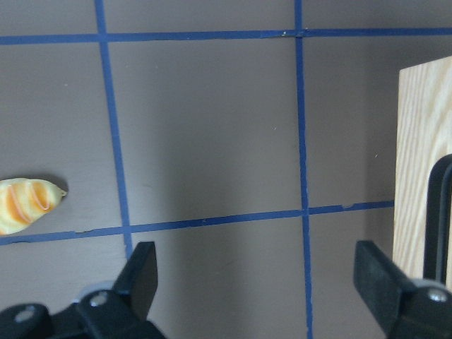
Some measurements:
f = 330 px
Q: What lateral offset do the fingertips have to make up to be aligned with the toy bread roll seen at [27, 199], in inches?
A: 9.8 inches to the left or so.
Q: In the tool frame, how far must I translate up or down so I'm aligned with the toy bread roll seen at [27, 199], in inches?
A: The gripper should go 1.6 inches down.
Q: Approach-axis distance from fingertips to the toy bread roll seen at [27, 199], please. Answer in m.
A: Looks like 0.206 metres.
